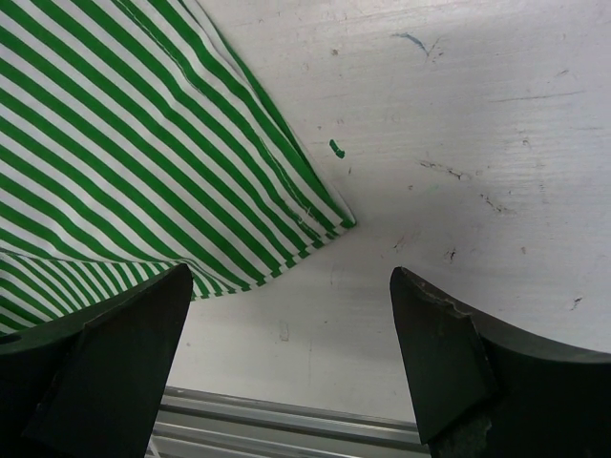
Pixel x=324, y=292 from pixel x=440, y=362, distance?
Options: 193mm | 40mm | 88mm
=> 88mm
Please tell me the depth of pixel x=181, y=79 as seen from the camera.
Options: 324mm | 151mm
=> 151mm
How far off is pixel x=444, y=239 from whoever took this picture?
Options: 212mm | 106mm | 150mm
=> 150mm
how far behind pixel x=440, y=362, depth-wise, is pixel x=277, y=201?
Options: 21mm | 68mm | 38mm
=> 68mm
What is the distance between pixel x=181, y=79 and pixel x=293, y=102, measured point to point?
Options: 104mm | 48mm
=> 48mm
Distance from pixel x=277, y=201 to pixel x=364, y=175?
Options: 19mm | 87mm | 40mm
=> 40mm
